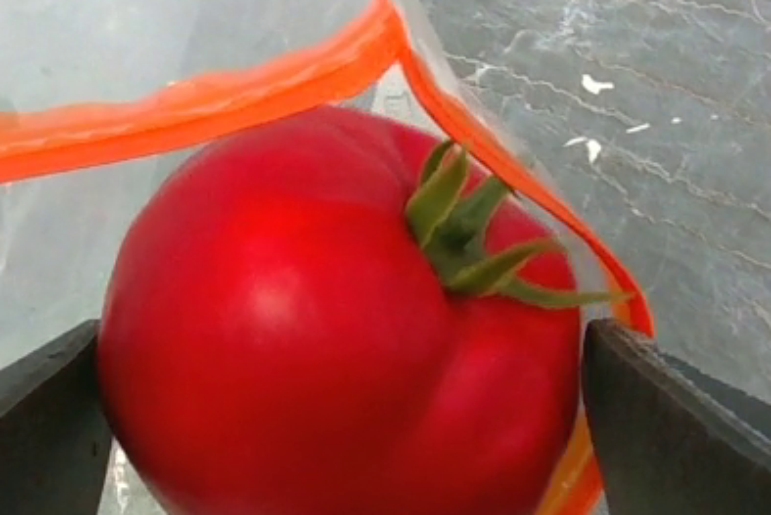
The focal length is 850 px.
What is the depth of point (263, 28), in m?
0.333
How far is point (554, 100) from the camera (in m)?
0.304
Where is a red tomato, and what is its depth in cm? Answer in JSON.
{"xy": [343, 398], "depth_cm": 10.7}
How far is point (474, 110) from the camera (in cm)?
30.8
